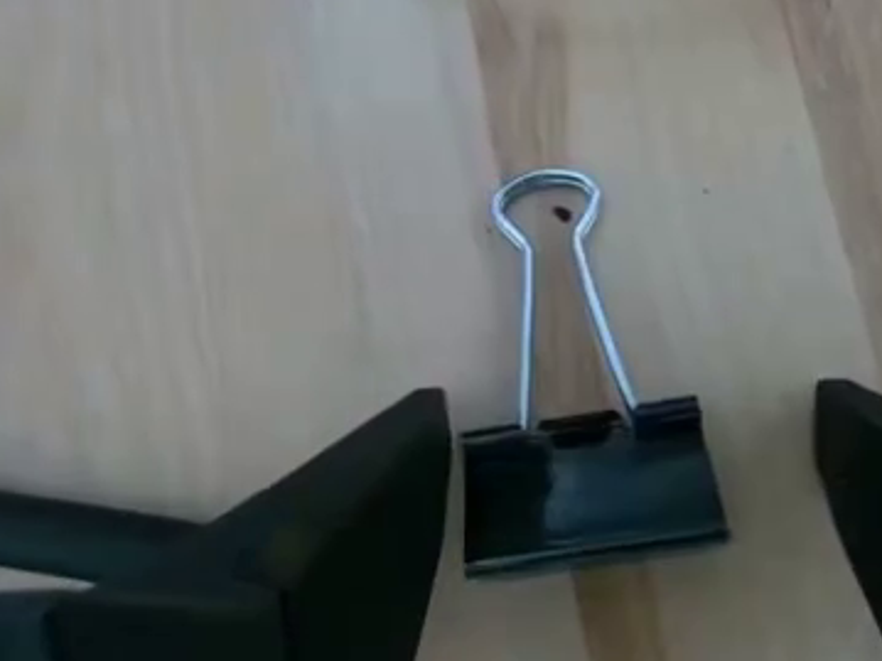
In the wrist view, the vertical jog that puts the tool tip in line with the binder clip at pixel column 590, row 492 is 0.5 cm down.
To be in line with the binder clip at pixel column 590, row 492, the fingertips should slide 0.5 cm left.
